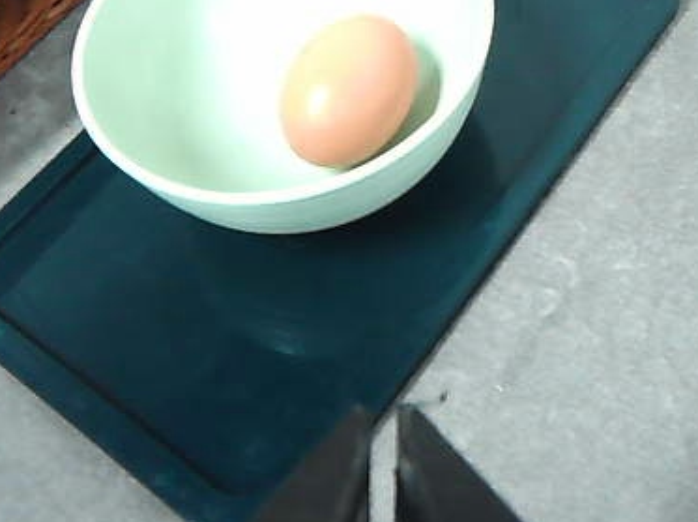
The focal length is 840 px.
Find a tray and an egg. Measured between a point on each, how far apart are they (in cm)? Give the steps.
Tray: pixel (218, 367), depth ≈ 27.5 cm
Egg: pixel (349, 90), depth ≈ 27.0 cm
Difference across the image ≈ 9.9 cm
Depth difference = 27.5 − 27.0 = 0.5 cm
Total distance = √(difference across the image² + depth difference²) = √(9.9² + 0.5²) = 9.9 cm
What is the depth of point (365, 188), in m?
0.24
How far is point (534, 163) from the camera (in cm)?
29.1
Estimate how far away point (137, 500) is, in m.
0.26
